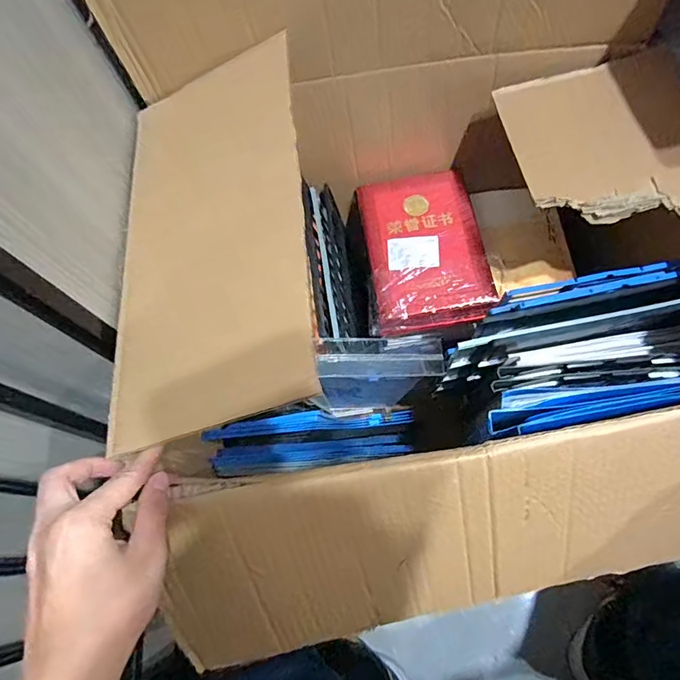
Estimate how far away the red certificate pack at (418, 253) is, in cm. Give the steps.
Edge pixels: (409, 176), (437, 328)
True size ≈ 21.6 cm
Size in the image = √((437 − 409)² + (328 − 176)²) = 155 px
Focal length ≈ 460 px
Depth = focal length × true size / size in the image = 460 × 21.6 / 155 = 64.1 cm
